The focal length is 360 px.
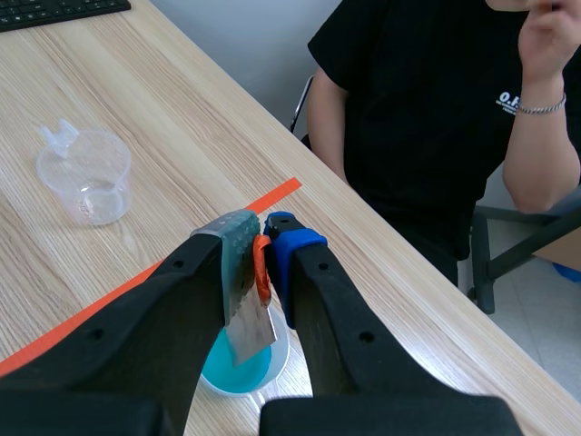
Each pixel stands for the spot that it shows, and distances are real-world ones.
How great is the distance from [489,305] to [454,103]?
95.5 cm

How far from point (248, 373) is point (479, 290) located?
47.19 inches

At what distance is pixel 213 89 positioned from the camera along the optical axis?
622 mm

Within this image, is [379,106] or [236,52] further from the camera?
[236,52]

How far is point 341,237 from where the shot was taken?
0.525m

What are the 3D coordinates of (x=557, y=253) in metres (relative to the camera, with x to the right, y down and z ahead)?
(0.834, 0.120, 1.117)

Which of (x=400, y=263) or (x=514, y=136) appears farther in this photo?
(x=514, y=136)

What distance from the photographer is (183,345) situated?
0.084 metres

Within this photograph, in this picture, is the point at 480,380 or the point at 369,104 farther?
the point at 369,104

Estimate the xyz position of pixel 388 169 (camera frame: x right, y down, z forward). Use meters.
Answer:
(0.184, -0.092, 0.703)

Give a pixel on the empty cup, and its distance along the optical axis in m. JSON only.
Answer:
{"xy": [85, 174], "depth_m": 0.462}

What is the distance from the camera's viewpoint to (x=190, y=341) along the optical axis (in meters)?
0.088

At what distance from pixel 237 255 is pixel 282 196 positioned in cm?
42.7

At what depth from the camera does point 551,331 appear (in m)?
1.435

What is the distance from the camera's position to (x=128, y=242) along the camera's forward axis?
1.456 feet

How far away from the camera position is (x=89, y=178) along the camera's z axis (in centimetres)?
46.8

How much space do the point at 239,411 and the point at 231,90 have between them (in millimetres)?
505

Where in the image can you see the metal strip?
(248, 320)

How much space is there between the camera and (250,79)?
985mm
